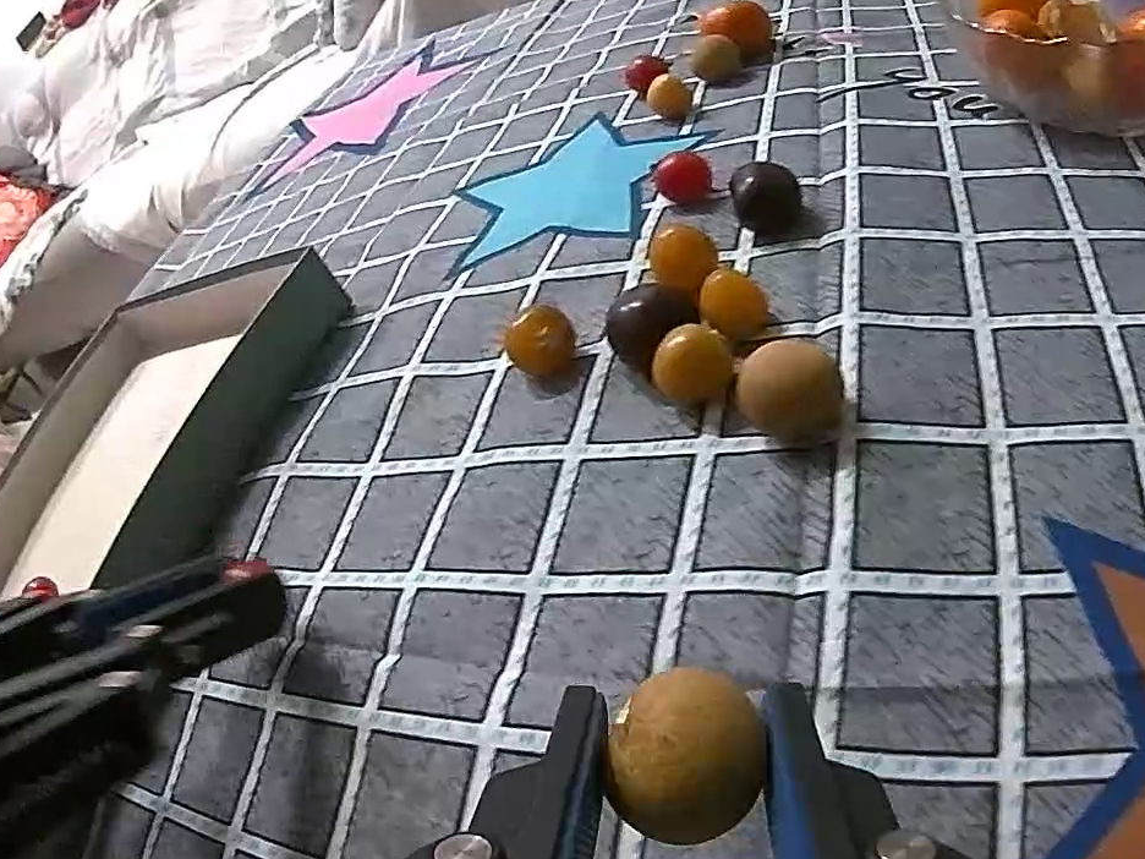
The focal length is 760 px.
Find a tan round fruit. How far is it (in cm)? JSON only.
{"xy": [686, 754], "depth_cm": 10.1}
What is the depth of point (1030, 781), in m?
0.132
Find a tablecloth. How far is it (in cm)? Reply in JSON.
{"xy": [1066, 323], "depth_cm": 19.3}
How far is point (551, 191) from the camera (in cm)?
31.3
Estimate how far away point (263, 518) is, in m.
0.239
